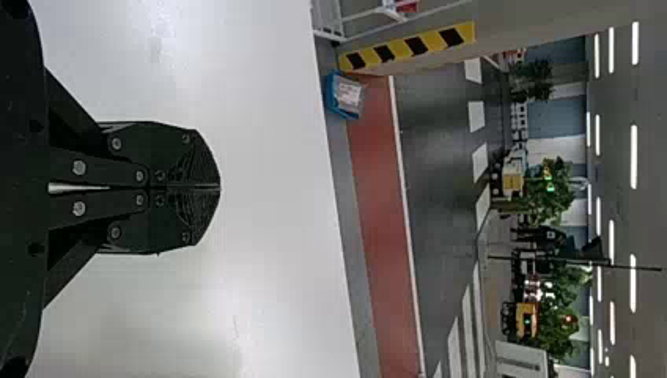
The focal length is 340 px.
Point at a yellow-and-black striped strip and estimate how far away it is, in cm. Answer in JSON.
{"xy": [442, 38], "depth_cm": 180.0}
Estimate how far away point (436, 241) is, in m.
3.979
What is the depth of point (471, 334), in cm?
526.1
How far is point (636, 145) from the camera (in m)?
6.430
